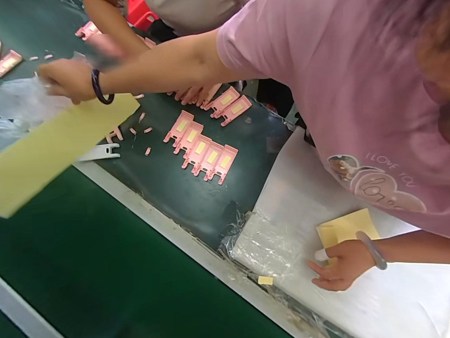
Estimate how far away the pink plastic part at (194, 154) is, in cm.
52.2
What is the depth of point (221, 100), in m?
0.54
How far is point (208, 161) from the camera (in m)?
0.51
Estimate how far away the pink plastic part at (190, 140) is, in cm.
52.8
